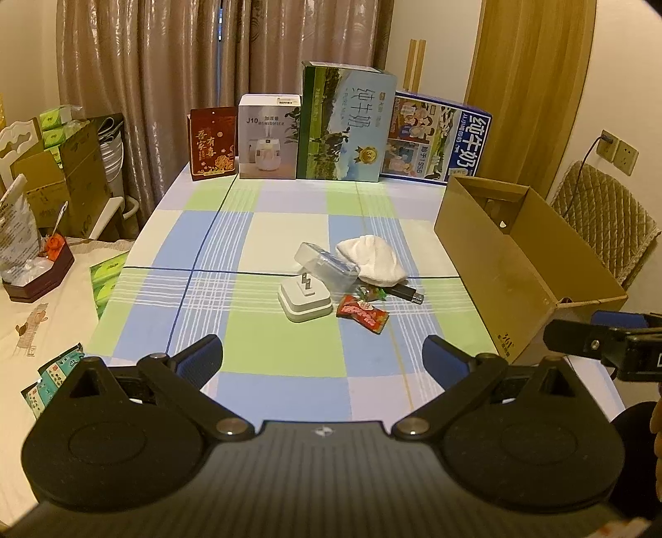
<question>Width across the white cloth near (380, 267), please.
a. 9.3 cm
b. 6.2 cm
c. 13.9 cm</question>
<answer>a</answer>
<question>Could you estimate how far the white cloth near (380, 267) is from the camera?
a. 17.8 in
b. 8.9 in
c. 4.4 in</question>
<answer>a</answer>
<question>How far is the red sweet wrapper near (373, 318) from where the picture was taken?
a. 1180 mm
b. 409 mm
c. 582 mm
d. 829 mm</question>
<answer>b</answer>
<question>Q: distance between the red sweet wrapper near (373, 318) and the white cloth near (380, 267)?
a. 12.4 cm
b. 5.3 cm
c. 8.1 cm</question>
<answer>c</answer>
